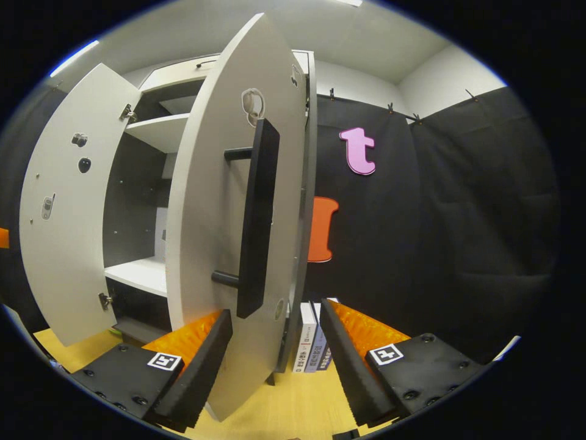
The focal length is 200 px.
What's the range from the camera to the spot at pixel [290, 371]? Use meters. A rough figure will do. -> Roughly 0.49 m.
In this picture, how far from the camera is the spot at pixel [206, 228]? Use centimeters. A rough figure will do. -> Roughly 14 cm.
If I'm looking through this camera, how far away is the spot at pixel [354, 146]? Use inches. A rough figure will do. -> Roughly 36 in.
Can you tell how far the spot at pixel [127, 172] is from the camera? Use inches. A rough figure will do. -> Roughly 16 in.
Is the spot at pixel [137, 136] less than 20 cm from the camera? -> No.
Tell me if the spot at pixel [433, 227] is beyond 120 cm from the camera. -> No.
